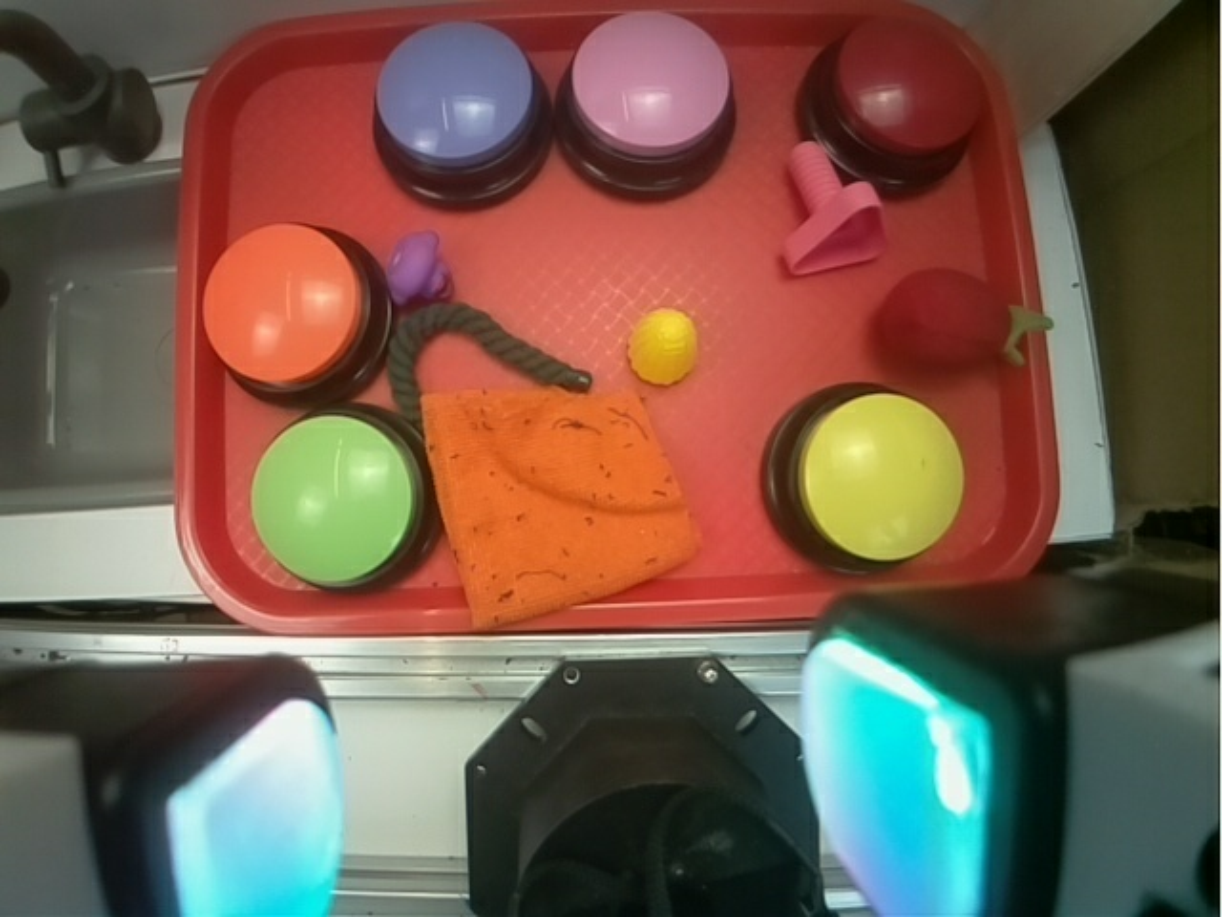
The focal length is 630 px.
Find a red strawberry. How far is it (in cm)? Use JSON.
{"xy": [946, 321], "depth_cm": 26.5}
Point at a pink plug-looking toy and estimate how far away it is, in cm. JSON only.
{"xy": [833, 220], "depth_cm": 27.4}
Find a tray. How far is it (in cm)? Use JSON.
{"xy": [228, 575], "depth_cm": 28.5}
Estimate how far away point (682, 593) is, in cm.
28.7
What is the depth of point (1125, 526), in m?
0.311
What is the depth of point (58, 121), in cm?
27.4
